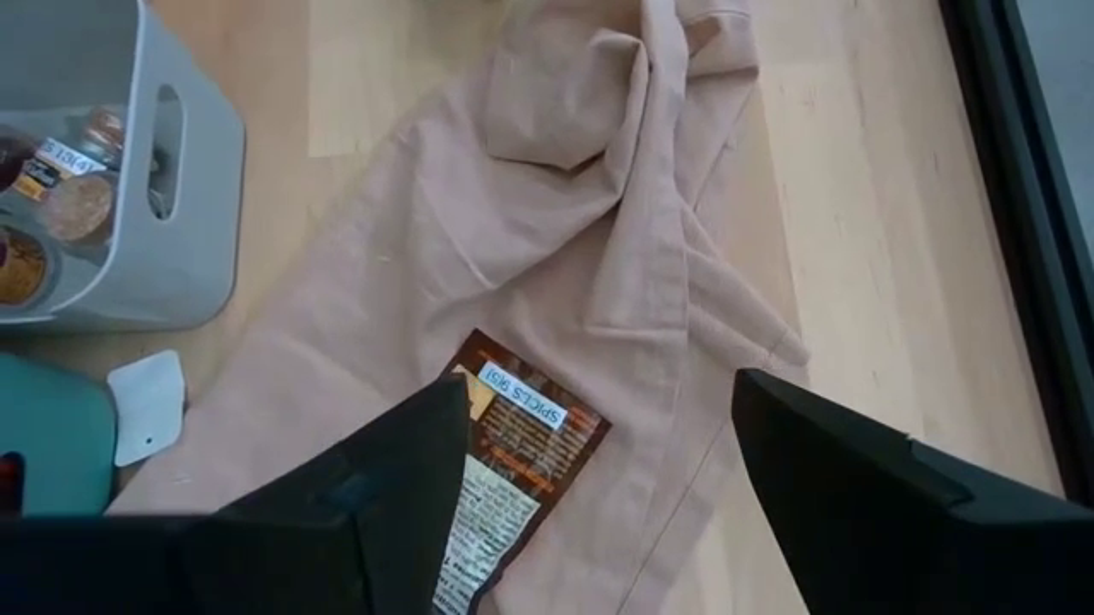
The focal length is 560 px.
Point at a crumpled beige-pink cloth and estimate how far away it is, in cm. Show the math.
Pixel: (582, 257)
Edge pixels: (348, 198), (725, 476)
Span in the image = √((725 - 348)² + (476 - 198)²) = 468 px
Real span ≈ 22.5 cm
Depth = focal length × real span / span in the image = 560 × 22.5 / 468 = 26.9 cm
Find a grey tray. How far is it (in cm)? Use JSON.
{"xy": [163, 188], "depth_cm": 25.2}
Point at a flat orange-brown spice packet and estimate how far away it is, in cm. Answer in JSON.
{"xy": [506, 460], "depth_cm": 24.0}
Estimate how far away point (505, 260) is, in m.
0.249
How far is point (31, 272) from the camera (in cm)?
27.1
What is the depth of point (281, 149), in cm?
29.4
